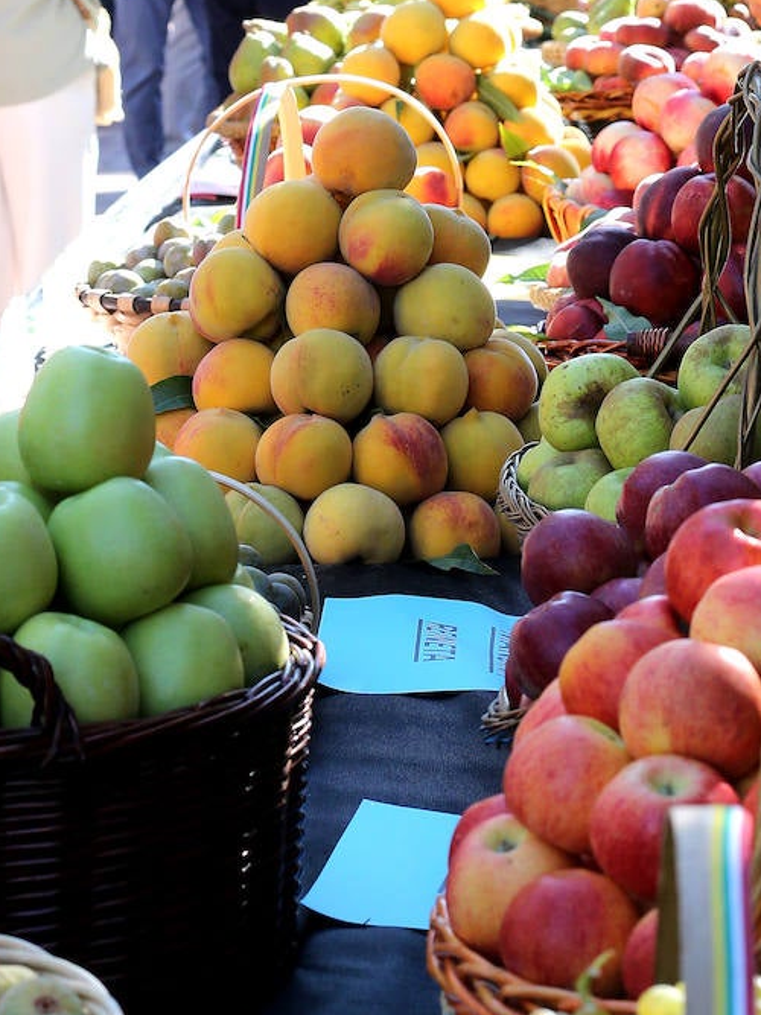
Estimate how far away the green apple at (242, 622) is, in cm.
180.2
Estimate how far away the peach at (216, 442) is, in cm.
293.8
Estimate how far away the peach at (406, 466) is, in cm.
288.3
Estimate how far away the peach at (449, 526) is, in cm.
288.1
